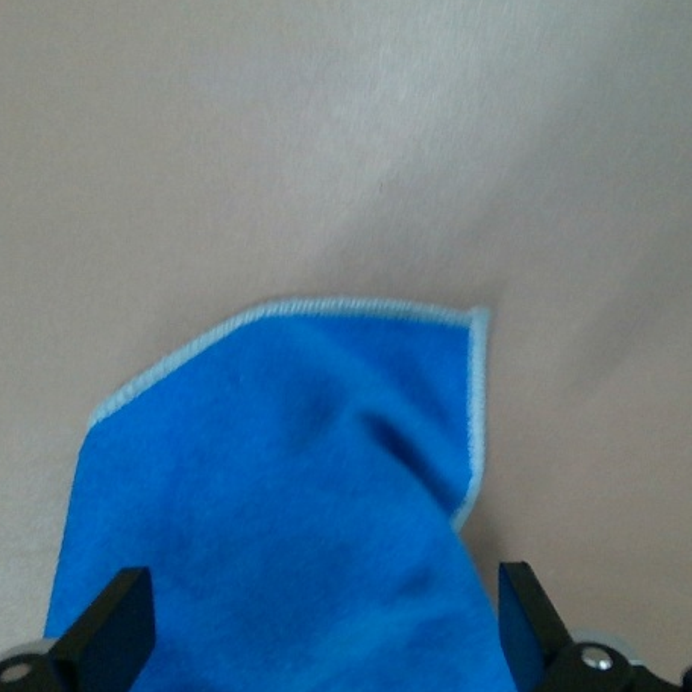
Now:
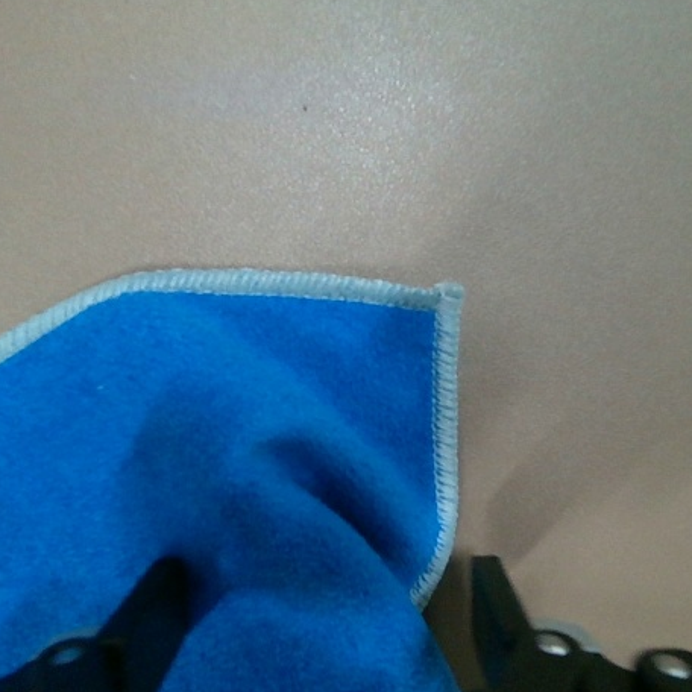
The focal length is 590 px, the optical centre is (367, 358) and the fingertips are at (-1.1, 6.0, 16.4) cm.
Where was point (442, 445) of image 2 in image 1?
[472, 420]
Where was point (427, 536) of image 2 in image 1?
[462, 480]
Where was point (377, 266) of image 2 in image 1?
[430, 292]
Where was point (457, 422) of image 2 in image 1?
[484, 403]
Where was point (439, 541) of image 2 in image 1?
[470, 484]
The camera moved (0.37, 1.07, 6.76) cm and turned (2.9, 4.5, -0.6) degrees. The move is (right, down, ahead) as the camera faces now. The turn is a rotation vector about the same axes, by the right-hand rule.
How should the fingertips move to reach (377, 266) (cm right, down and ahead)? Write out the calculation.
Match in image 1: (430, 292)
Lens distortion: small
Corrected for the turn = (430, 292) rotated by (-2.9, -4.5, 0.6) degrees = (384, 323)
Parallax in y = 323 - 266 = 57 px
Pixels from centre = 323 - 358 = -35 px
Depth = (focal length * move down - pixels from centre * move ahead) / parallax = (590 * 1.07 - (-35) * 6.76) / 57 = (631.3 - (-236.6)) / 57 = 867.9 / 57 = 15.2 cm
Right of the camera = (x - centre x) * depth / focal length = (377 - 367) * 15.2 / 590 = 0.3 cm
Down from the camera = (y - centre y) * depth / focal length = (266 - 358) * 15.2 / 590 = -2.4 cm
Offset = (right, down, depth) - fingertips = (0.3, -2.4, 15.2) - (-1.1, 6.0, 16.4) = (1.4, -8.4, -1.2) cm
Is that point where the fingertips would close? no
